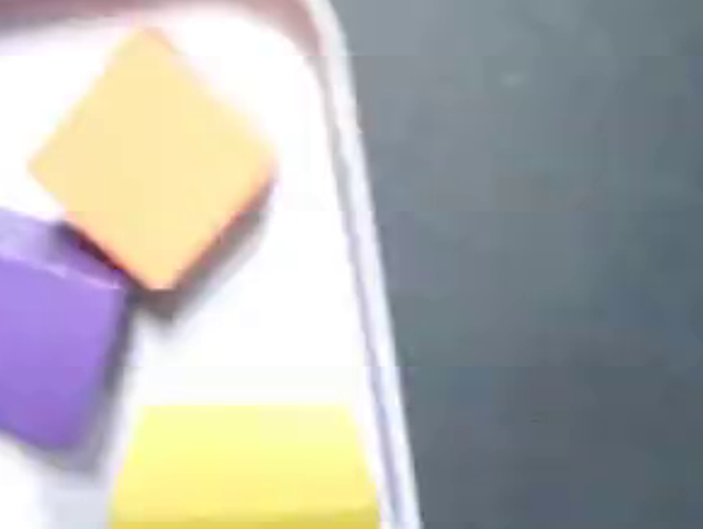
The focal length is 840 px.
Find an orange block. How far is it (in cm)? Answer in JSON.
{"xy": [156, 161], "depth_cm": 11.5}
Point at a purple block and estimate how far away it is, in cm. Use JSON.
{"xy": [13, 323], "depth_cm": 11.7}
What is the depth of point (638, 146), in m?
0.130
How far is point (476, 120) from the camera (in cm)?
13.0
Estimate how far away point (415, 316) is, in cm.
13.8
